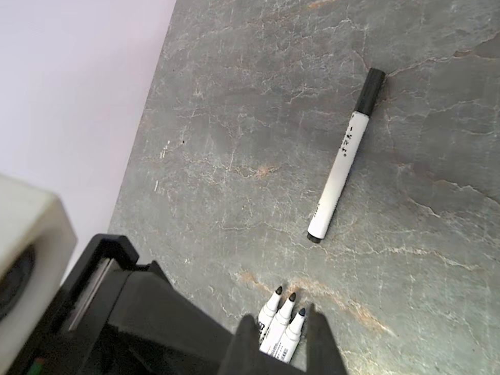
How far forward until the jaws are level with the black cap at 375,77? Answer in metres. Just the number. 0.193
Give the two-axis move, ignoring depth, that centers the gripper on the black cap at 375,77. Answer in metres. right by 0.075 / up by 0.007
